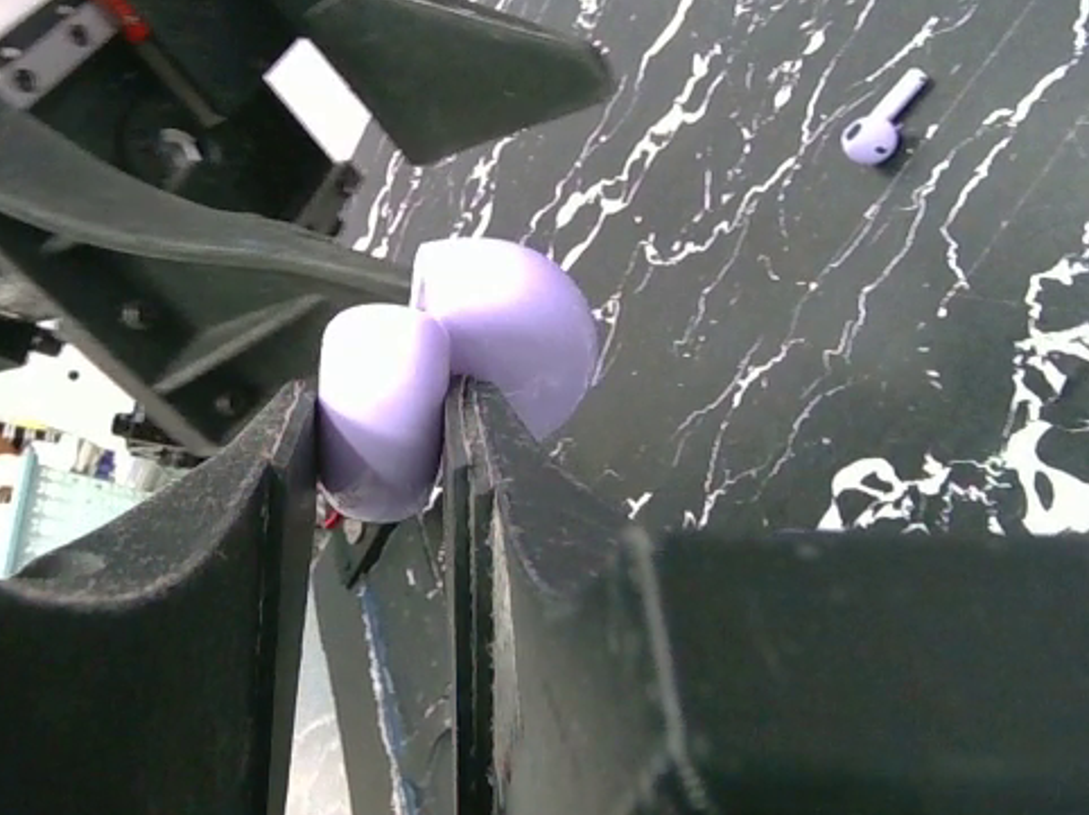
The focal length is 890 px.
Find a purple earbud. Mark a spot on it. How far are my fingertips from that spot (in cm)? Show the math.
Where the fingertips would meet: pixel (386, 393), depth: about 14.9 cm
Purple earbud: pixel (873, 138), depth: about 27.5 cm
Forward = object depth - fingertip depth = 27.5 - 14.9 = 12.6 cm
Right of the fingertips: about 14.5 cm
Down from the fingertips: about -6.5 cm
Distance = sqrt(forward^2 + right^2 + down^2) = sqrt(12.6^2 + 14.5^2 + (-6.5)^2) = 20.3 cm
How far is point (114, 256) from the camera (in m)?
0.191
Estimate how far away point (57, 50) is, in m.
0.208
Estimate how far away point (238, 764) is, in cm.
7.6
